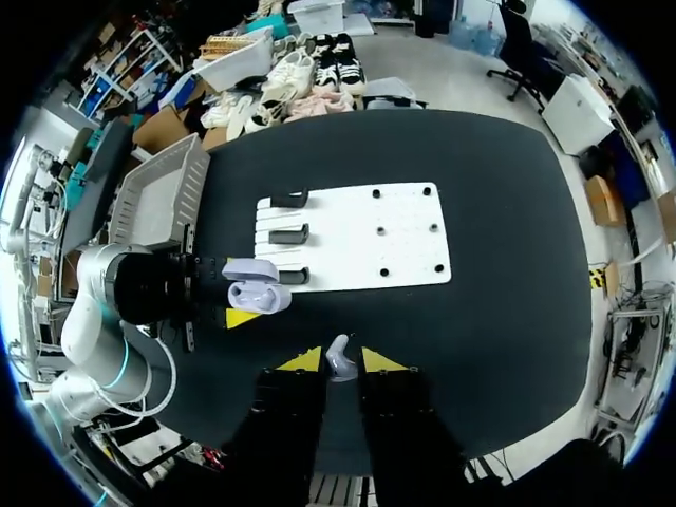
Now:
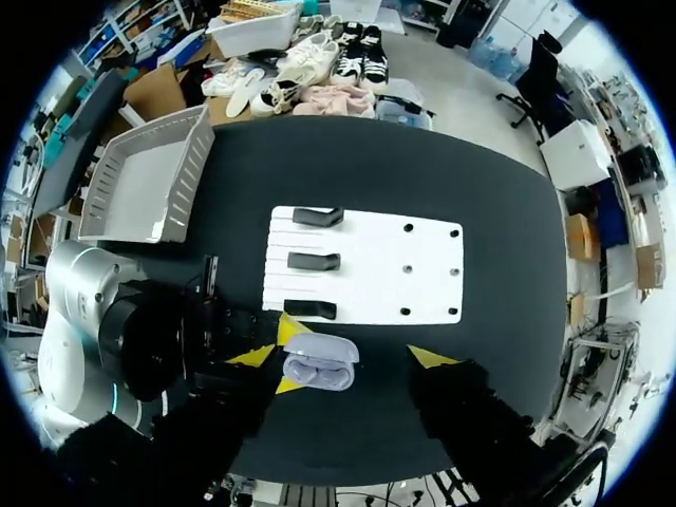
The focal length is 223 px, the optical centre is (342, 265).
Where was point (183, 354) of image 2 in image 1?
[168, 300]
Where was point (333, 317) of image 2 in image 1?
[306, 280]
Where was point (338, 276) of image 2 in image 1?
[315, 247]
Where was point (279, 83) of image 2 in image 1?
[264, 104]
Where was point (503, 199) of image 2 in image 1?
[480, 153]
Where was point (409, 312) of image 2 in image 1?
[387, 272]
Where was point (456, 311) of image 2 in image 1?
[443, 268]
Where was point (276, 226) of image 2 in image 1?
[261, 215]
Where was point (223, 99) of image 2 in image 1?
[222, 129]
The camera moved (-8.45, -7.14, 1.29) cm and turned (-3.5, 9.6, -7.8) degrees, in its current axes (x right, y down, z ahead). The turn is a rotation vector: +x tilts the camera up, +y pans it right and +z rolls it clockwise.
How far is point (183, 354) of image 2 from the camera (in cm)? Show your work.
Match in image 1: (168, 300)
Lens distortion: too large to triangulate
Estimated depth ≈ 13.4 cm
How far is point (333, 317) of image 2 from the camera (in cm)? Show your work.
Match in image 1: (306, 280)
Lens distortion: small
Without the rotation = (306, 280) rotated by (3.5, -9.6, 7.8) degrees = (266, 259)
Disparity in x = 266 − 333 = -67 px
Pixels from centre = 266 − 342 = -76 px
Depth = (focal length × move right − pixels from centre × move ahead) ÷ disparity = (223 × (-8.45) − (-76) × 1.29) ÷ (-67) = (-1884.35 − (-98.04)) ÷ (-67) = -1786.31 ÷ (-67) = 26.7 cm
